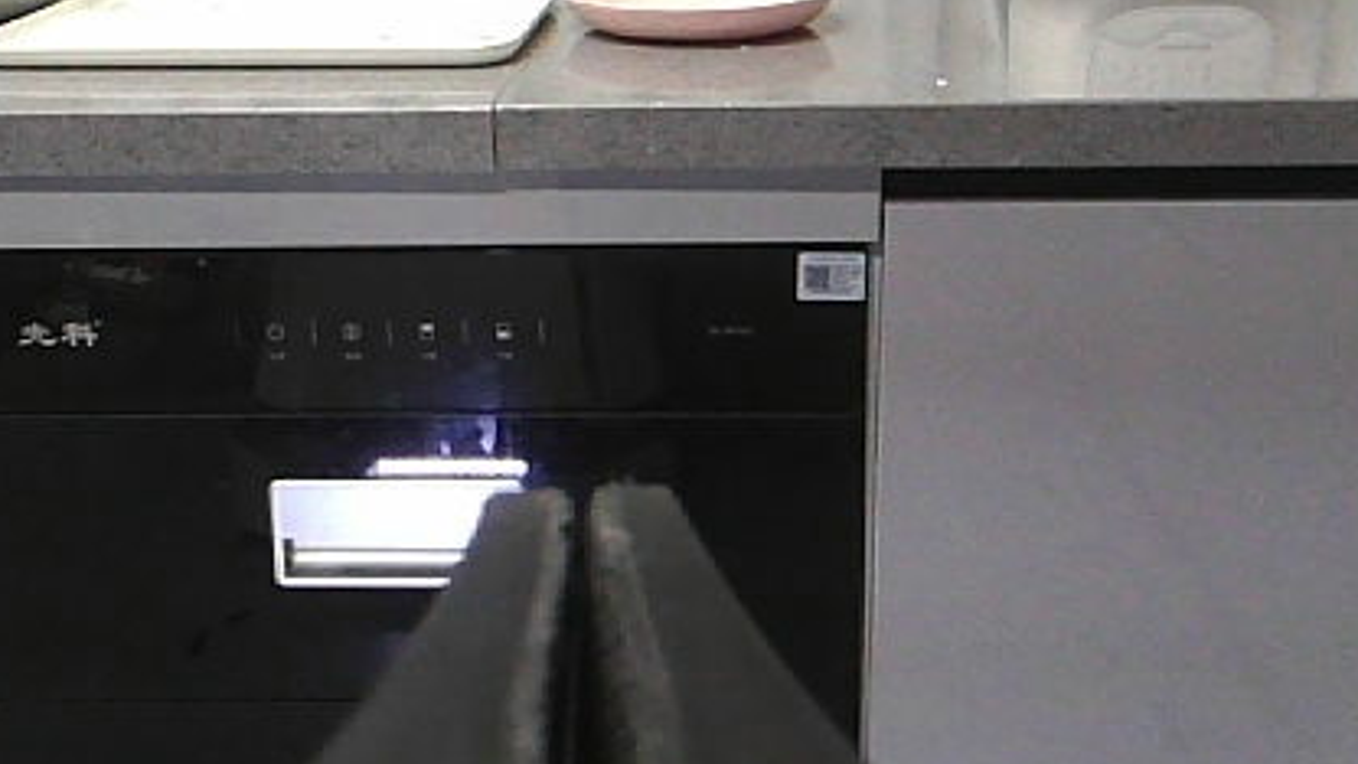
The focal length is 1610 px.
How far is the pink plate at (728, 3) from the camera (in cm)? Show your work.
Real size ≈ 19.0 cm
Edge pixels: (566, 3), (827, 3)
Size in the image = 827 - 566 = 261 px
Distance from the camera = focal length · real size / size in the image = 1610 · 19.0 / 261 = 117.2 cm
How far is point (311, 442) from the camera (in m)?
1.037
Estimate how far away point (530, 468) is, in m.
1.034
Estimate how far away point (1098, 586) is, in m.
0.998
